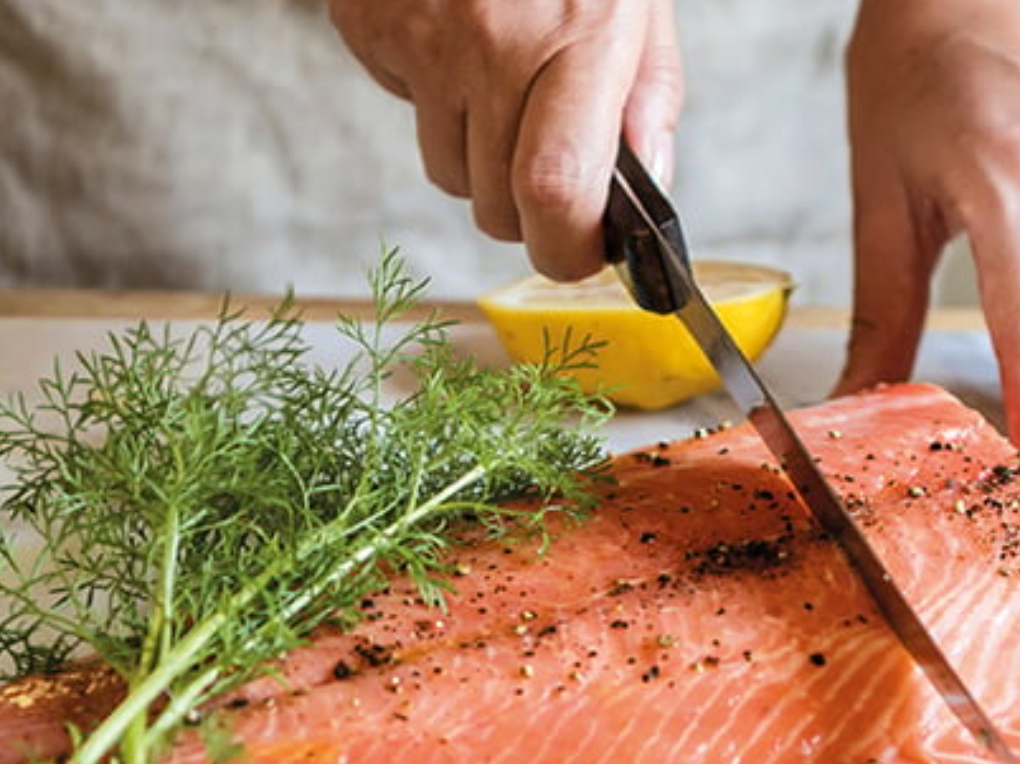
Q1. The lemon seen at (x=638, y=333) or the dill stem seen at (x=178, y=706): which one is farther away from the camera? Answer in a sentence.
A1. Comparing the dill stem seen at (x=178, y=706) and the lemon seen at (x=638, y=333), the more distant object is the lemon.

